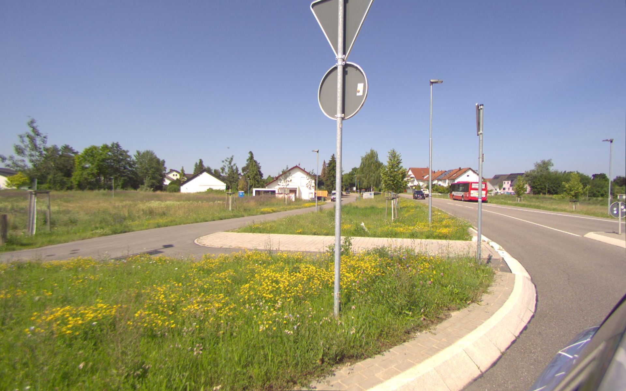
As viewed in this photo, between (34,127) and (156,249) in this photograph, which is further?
(34,127)

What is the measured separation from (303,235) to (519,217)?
53.1 ft

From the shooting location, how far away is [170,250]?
9519 millimetres

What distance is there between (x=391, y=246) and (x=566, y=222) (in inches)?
564

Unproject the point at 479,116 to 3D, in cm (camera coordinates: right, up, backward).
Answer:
(313, 133, -592)

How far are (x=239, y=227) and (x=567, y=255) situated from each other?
1085 cm

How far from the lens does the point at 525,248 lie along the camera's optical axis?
9483 millimetres

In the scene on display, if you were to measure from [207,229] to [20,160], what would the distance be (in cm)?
714

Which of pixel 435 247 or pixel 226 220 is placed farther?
pixel 226 220

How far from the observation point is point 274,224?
13.3m

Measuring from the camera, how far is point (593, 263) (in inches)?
290

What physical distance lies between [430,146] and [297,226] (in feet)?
23.3

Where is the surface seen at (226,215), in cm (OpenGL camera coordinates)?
(-561, -155, -2205)

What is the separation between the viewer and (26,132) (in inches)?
493

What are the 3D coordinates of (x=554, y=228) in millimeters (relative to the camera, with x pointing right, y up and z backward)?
(11222, -1630, -14813)

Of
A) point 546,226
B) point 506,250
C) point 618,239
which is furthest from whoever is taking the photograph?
point 546,226

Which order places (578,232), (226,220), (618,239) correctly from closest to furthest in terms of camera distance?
(618,239), (578,232), (226,220)

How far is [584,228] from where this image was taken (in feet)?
49.0

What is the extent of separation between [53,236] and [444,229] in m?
14.0

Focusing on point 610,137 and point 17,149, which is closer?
point 17,149

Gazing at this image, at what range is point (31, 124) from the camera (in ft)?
40.9

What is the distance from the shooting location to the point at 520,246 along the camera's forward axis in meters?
9.65

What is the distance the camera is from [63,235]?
11827 millimetres
